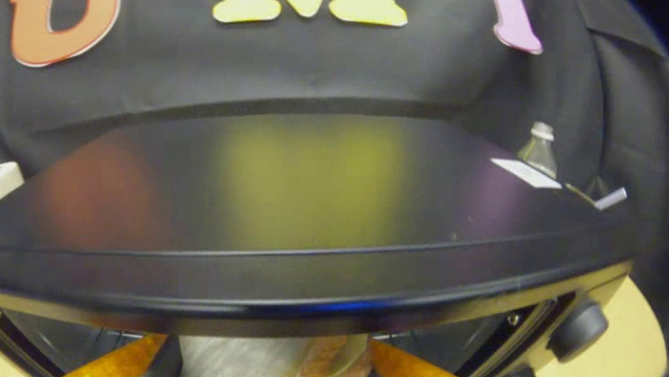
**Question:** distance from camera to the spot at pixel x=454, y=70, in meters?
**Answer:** 0.524 m

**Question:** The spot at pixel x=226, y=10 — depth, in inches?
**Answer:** 16.3 in

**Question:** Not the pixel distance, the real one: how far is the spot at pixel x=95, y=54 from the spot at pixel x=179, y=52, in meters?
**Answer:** 0.163 m

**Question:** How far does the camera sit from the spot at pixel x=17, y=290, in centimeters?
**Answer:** 4.6 cm

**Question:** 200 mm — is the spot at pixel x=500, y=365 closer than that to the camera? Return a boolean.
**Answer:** True

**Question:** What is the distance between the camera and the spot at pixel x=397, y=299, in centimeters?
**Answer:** 6.5 cm

